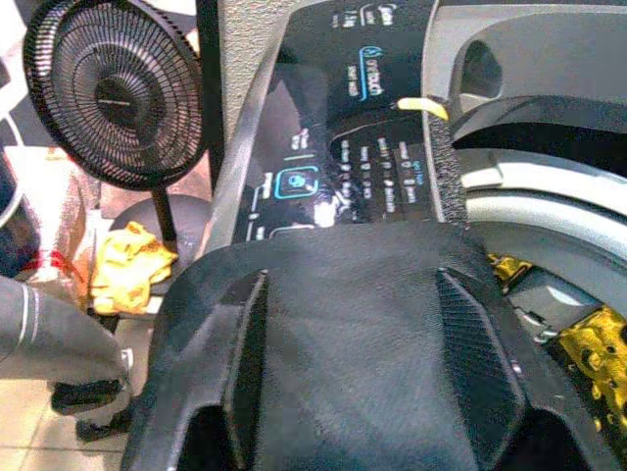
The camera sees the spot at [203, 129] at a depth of 512 mm.
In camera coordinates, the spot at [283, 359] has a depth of 103 mm.
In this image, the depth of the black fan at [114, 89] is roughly 609 mm.
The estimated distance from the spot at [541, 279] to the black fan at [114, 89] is 633 mm.
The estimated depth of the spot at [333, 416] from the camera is 95 mm.
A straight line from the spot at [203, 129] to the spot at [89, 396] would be 525 mm long.
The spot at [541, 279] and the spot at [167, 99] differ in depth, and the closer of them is the spot at [541, 279].
